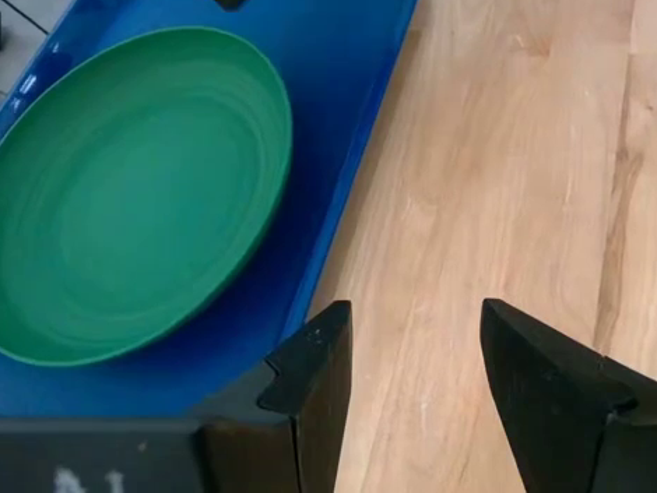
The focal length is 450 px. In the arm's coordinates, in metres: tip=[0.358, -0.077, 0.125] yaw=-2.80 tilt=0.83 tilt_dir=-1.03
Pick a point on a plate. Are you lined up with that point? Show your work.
Plate: pixel (130, 185)
Where the gripper would land if lowered straight down: (454, 400)
Offset right in the image ≈ -0.229 m
Offset up in the image ≈ 0.161 m
Image right, in the arm's axes = (cos(yaw), sin(yaw)) = (cos(-2.80), sin(-2.80)) = (-0.942, -0.335)
Image up, in the arm's axes = (-sin(yaw), cos(yaw)) = (0.335, -0.942)
Move = offset right · image right + offset up · image up = -0.229 · (-0.942, -0.335) + 0.161 · (0.335, -0.942) = (0.270, -0.075) m
Goal = tip + move = (0.358, -0.077) + (0.270, -0.075) = (0.628, -0.152) m
Length of the move = √(0.270² + (-0.075)²) = 0.280 m
Lined up (within 0.02 m)? 0.280 ≥ 0.02, so no
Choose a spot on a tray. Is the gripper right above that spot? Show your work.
Tray: pixel (330, 32)
Where the gripper would land if lowered straight down: (454, 400)
Offset right in the image ≈ -0.076 m
Offset up in the image ≈ 0.283 m
Image right, in the arm's axes = (cos(yaw), sin(yaw)) = (cos(-2.80), sin(-2.80)) = (-0.942, -0.335)
Image up, in the arm's axes = (-sin(yaw), cos(yaw)) = (0.335, -0.942)
Move = offset right · image right + offset up · image up = -0.076 · (-0.942, -0.335) + 0.283 · (0.335, -0.942) = (0.166, -0.241) m
Goal = tip + move = (0.358, -0.077) + (0.166, -0.241) = (0.524, -0.318) m
Length of the move = √(0.166² + (-0.241)²) = 0.293 m
Lined up (within 0.02 m)? 0.293 ≥ 0.02, so no
